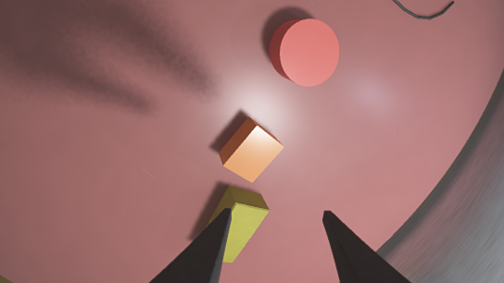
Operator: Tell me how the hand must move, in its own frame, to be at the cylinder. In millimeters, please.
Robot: 23 mm to the right, then 96 mm up, then 80 mm forward
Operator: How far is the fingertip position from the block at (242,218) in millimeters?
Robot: ~106 mm
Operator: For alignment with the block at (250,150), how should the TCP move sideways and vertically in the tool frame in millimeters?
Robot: 20 mm to the left, then 12 mm up
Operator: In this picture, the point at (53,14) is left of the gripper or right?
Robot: left
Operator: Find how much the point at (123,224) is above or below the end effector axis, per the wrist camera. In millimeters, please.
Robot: 75 mm down
